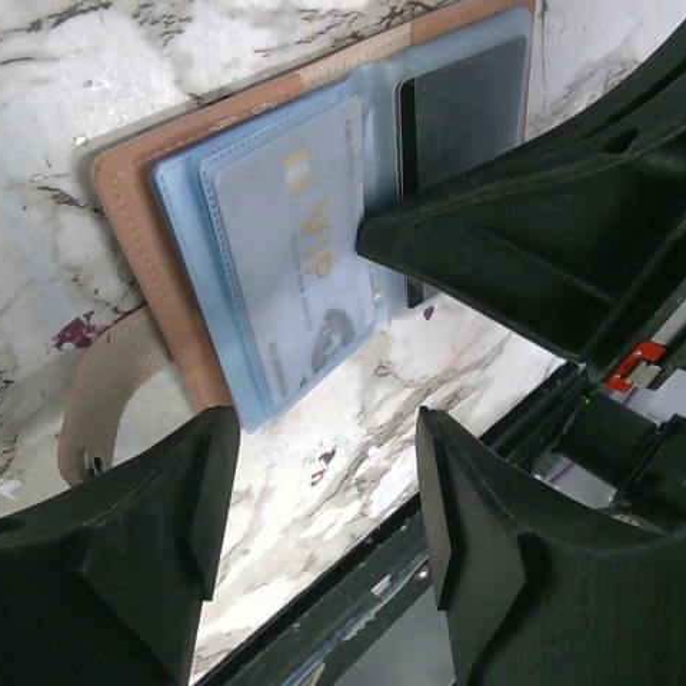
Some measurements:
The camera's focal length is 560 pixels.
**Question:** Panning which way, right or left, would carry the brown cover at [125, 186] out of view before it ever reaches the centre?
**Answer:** right

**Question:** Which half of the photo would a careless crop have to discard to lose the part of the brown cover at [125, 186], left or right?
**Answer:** left

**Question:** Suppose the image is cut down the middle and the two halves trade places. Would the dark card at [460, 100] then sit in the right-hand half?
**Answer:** no

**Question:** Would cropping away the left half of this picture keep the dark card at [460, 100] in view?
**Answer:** yes

